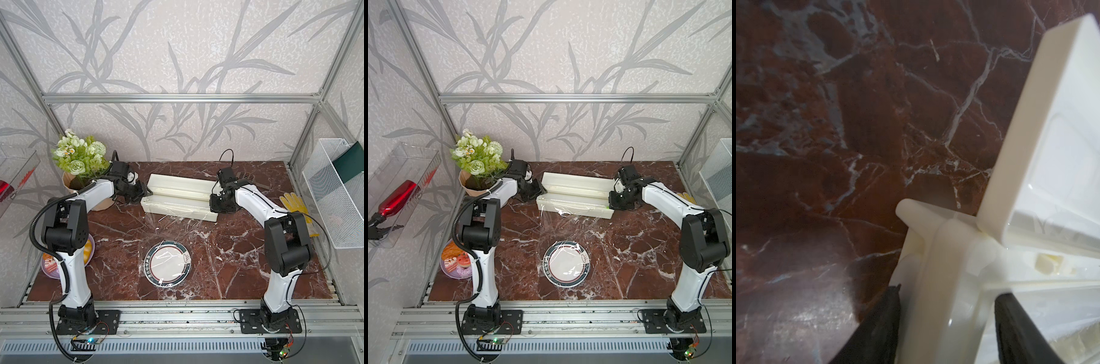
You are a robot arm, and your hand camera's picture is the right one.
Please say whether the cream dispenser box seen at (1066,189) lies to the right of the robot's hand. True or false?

true

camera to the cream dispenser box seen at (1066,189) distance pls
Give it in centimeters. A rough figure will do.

12 cm

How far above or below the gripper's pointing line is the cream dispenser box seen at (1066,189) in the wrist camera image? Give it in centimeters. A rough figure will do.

up 3 cm

